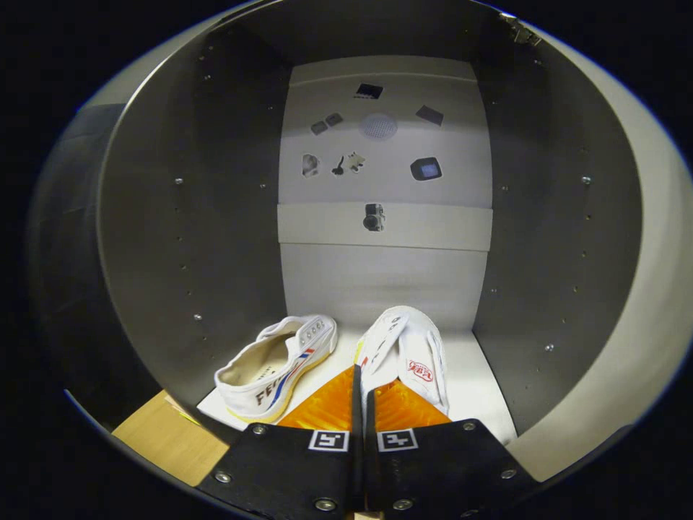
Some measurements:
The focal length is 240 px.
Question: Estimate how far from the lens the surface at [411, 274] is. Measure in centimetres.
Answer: About 34.9 centimetres.

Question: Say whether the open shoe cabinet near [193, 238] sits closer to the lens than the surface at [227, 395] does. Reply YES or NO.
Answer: NO.

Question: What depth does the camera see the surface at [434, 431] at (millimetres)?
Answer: About 57 millimetres.

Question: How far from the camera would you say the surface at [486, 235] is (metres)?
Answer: About 0.306 metres.

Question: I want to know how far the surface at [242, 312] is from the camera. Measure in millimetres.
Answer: About 292 millimetres.

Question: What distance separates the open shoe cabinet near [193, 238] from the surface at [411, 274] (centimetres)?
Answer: About 29.8 centimetres.

